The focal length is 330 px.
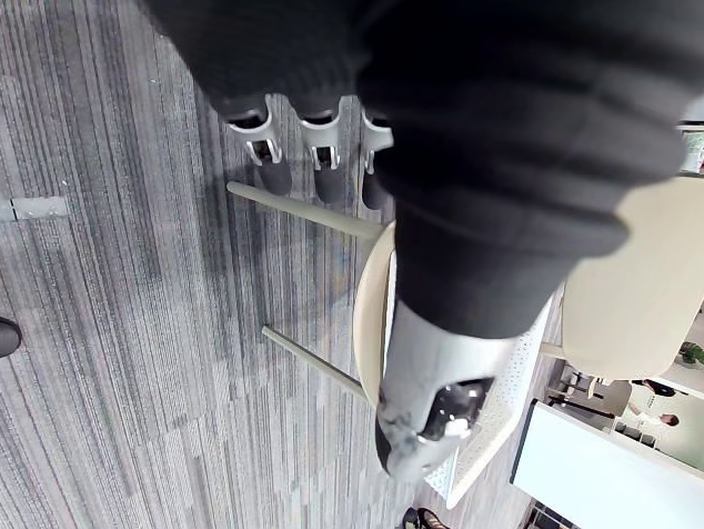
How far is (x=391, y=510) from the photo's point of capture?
1.648 m

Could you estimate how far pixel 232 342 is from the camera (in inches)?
30.42

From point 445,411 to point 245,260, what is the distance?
0.710 metres

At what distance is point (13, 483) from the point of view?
0.546m

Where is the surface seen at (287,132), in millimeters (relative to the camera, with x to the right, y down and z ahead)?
(-140, -283, 736)

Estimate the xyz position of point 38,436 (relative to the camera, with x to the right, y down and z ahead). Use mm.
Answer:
(-522, 285, 558)

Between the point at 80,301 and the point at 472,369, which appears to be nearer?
the point at 472,369

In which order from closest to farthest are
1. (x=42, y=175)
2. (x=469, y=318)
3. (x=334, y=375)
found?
(x=469, y=318) < (x=42, y=175) < (x=334, y=375)

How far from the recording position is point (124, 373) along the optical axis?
632 mm

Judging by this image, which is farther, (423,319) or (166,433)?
(166,433)

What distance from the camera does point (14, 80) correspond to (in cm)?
44.3

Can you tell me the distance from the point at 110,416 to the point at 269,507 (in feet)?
2.012

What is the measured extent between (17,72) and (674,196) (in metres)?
0.905

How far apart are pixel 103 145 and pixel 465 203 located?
639mm

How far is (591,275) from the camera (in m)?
0.570

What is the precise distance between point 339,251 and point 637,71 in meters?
0.885

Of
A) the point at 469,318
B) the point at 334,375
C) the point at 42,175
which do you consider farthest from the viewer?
the point at 334,375

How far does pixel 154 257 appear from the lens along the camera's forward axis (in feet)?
2.027

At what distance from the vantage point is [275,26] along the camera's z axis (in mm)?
73

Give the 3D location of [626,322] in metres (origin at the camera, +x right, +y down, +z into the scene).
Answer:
(0.481, 0.102, 0.576)

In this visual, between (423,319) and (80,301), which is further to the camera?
(80,301)

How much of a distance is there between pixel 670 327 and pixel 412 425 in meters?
0.699

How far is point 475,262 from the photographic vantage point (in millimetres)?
63
